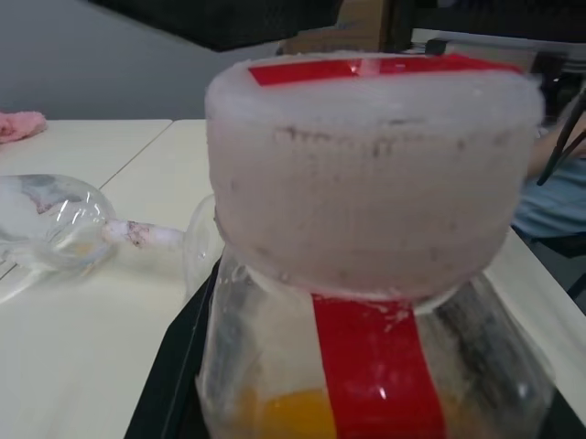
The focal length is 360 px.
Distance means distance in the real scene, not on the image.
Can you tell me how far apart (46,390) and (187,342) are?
7.11 inches

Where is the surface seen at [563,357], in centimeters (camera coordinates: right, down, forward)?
(15.4, 7.7, 20.7)

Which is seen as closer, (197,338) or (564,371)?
(197,338)

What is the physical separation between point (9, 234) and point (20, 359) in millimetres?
90

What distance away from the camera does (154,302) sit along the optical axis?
0.243 metres

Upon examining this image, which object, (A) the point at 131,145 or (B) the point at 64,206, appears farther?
(A) the point at 131,145

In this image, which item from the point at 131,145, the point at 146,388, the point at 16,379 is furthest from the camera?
the point at 131,145

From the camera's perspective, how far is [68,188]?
25.0cm

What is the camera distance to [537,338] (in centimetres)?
21.8

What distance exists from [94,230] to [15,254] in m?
0.058

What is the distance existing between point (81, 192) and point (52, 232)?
3.3 cm

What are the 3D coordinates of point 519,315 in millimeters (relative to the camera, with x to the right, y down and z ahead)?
(145, 59, 232)

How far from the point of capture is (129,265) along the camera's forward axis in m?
0.276

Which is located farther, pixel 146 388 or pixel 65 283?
pixel 65 283

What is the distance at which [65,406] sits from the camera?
0.183m

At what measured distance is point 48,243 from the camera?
0.803 ft

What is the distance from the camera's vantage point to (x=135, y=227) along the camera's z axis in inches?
9.45

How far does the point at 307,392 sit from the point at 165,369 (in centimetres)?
2.5

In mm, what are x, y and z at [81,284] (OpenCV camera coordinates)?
(-154, 44, 259)

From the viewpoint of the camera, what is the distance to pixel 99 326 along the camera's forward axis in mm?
226

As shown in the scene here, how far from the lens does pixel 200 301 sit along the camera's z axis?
0.243 feet

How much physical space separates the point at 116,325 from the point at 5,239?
0.103 meters

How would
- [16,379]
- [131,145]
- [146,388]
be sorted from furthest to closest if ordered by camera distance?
[131,145] > [16,379] > [146,388]
